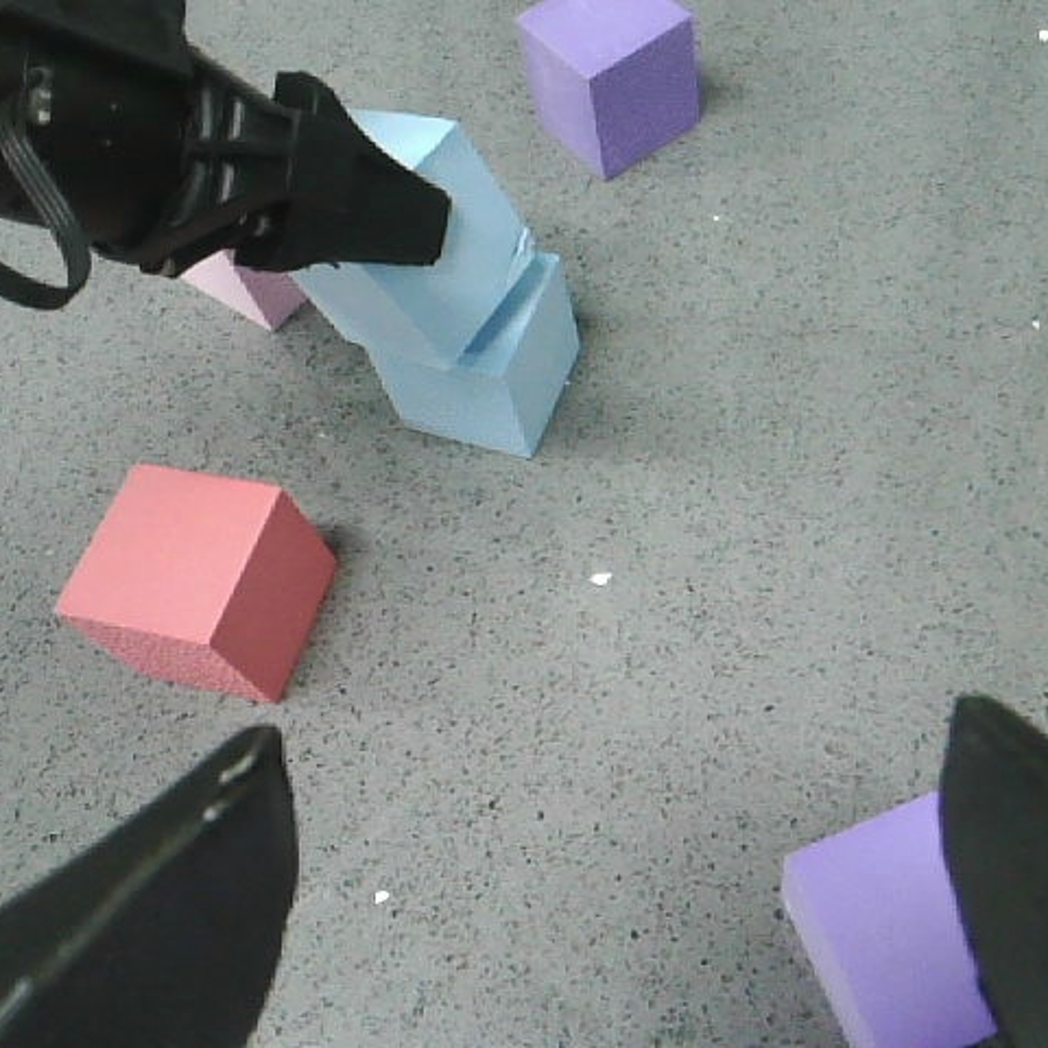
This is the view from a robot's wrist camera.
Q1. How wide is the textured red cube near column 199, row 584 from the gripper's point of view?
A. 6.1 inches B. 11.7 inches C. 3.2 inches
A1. C.

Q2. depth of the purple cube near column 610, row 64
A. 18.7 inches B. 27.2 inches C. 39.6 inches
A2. A.

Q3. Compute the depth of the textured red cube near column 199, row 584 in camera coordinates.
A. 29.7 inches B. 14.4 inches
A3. B.

